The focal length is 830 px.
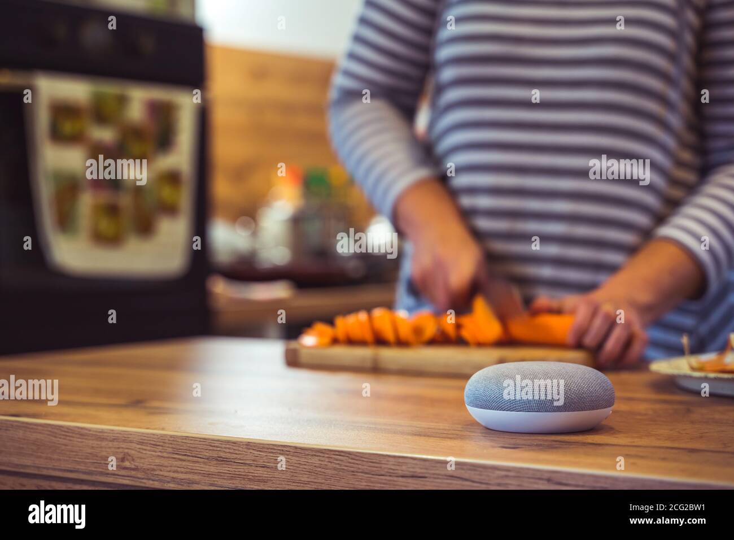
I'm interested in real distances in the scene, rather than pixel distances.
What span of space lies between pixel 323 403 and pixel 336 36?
3046 millimetres

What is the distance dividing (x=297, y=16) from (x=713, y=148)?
8.05 ft

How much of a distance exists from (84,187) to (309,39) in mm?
1869

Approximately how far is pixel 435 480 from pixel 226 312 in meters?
1.62

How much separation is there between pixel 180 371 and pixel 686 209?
25.6 inches

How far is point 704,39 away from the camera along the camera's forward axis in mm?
1156

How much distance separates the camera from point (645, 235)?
3.85ft

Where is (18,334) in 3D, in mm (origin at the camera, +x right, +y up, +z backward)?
(-735, -137, -1755)

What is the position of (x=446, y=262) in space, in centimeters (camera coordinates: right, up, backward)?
(10, 1, -105)

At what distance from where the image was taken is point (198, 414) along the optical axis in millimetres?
652

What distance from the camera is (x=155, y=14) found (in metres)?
2.00

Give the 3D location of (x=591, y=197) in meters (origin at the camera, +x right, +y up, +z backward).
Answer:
(0.31, 0.10, -1.14)

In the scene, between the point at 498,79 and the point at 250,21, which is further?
the point at 250,21

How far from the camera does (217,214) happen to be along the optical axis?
10.6ft

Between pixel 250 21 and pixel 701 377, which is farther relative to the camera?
pixel 250 21

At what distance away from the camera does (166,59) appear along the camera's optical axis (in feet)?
6.48

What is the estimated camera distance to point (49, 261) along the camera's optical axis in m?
1.81

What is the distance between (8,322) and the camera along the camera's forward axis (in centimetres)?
173

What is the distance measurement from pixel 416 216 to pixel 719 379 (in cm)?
49

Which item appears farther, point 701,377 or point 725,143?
point 725,143

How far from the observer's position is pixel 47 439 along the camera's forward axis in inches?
24.8
